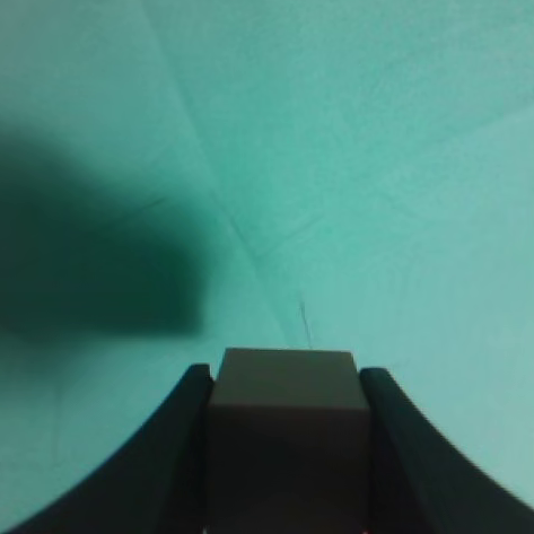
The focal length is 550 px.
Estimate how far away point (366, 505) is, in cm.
10.1
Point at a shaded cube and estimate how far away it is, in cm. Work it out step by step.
Pixel: (288, 412)
Edges: (208, 441), (368, 441)
Apparent size = 368 - 208 = 160 px
Actual size ≈ 2.9 cm
Depth = focal length * actual size / apparent size = 550 * 2.9 / 160 = 10.0 cm
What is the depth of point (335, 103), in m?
0.178
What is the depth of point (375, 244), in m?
0.183
